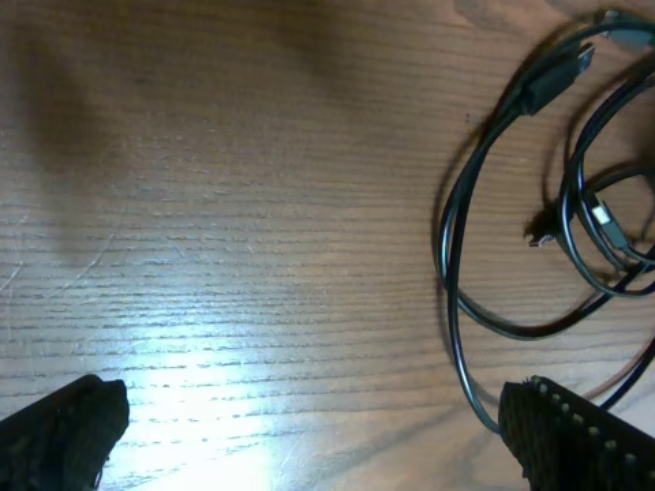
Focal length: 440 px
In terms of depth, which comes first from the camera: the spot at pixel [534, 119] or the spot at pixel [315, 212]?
the spot at pixel [315, 212]

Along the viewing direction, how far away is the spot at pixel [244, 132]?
15.9 cm

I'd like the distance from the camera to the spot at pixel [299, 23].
15.7 cm

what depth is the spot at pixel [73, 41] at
13.3 cm

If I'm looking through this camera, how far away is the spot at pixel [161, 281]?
16.1 cm

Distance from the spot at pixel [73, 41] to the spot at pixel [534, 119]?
18.9 cm

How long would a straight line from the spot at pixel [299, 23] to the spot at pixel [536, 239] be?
15.4 cm

